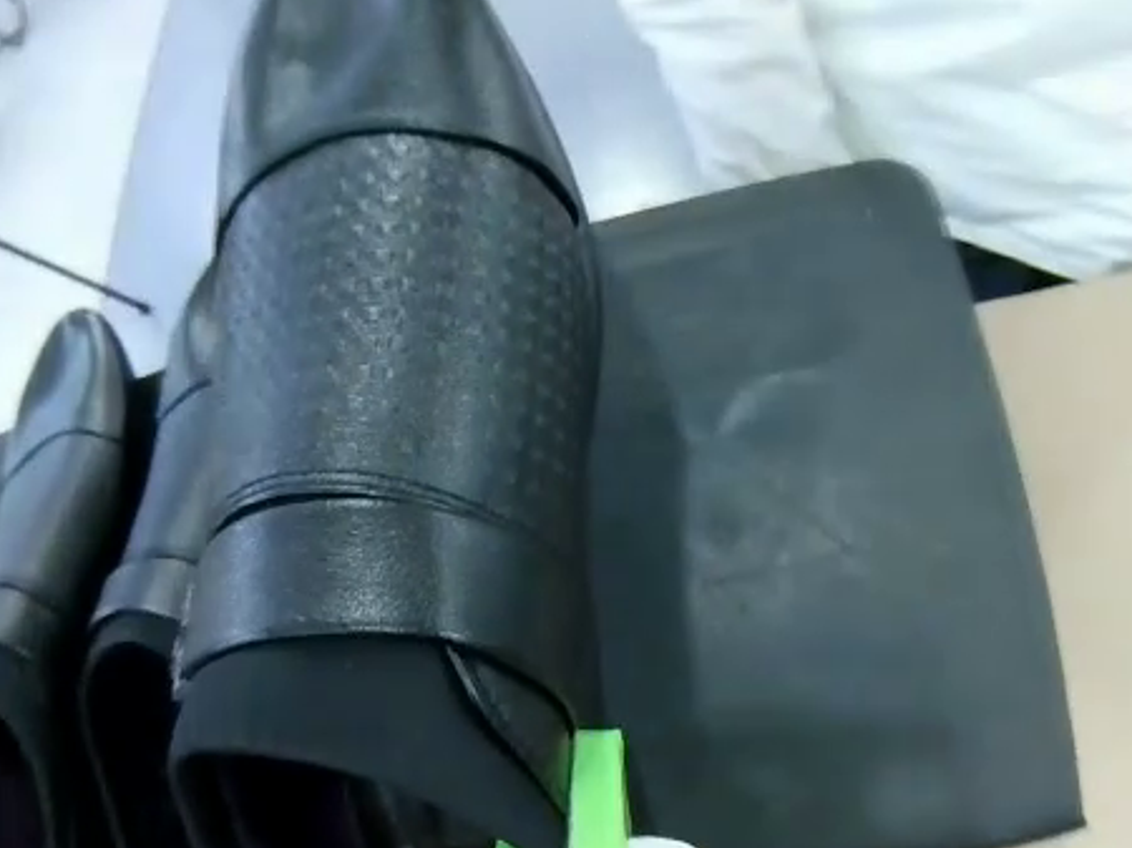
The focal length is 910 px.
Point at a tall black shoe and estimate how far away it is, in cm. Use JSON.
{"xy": [388, 630], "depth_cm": 11.7}
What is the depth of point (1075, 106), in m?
0.376
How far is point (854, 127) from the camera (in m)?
0.437
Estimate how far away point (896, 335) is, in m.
0.303
